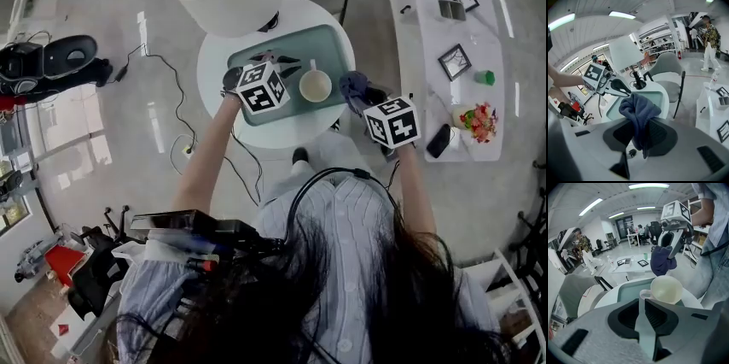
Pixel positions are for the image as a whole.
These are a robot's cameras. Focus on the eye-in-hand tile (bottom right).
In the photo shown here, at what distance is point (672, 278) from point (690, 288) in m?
1.126

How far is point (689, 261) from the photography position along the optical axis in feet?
4.302

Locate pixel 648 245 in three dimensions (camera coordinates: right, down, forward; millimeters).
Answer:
(607, -1710, 2934)

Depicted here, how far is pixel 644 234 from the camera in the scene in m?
2.624

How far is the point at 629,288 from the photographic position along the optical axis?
250mm

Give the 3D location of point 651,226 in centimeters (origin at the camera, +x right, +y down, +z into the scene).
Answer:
(43.6, -165.3, 146.5)

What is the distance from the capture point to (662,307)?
66mm

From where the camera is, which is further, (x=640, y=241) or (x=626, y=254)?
(x=640, y=241)

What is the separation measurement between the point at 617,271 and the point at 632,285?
588mm

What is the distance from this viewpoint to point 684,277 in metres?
0.946

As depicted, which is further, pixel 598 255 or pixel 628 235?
pixel 598 255

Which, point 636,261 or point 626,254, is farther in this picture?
point 626,254

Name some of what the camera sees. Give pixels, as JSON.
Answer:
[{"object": "mug", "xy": [666, 288]}]

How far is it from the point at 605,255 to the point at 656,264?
11.586 feet

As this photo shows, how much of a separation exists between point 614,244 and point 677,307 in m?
5.104

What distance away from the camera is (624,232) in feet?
14.461

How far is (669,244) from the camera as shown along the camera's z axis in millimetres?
136

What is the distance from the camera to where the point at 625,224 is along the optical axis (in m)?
3.903
